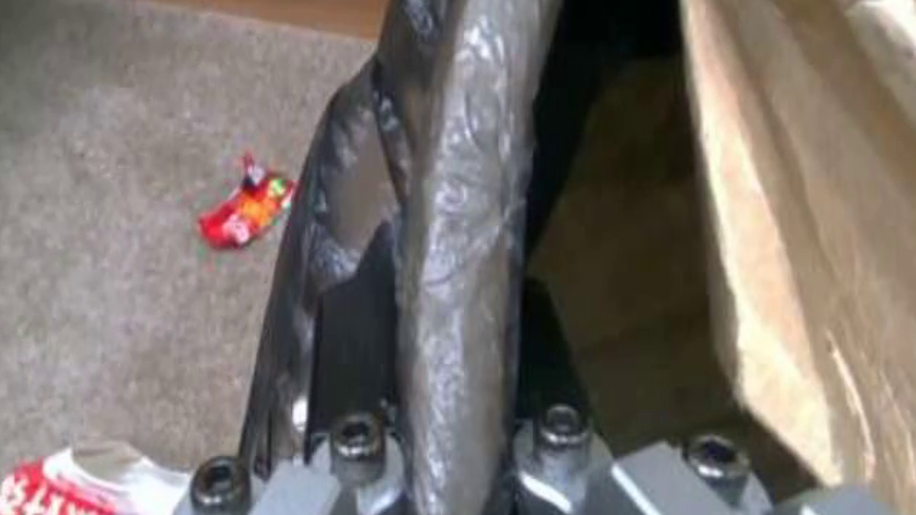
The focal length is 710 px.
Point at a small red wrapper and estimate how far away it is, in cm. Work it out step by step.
Position in the image: (247, 207)
Opposite edges: (218, 248), (272, 172)
Span in the image = √((272 − 218)² + (248 − 172)²) = 93 px
True span ≈ 7.3 cm
Depth = focal length × true span ÷ span in the image = 710 × 7.3 ÷ 93 = 55.7 cm
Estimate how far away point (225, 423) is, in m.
0.455
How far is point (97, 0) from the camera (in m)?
0.704
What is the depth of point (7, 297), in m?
0.489
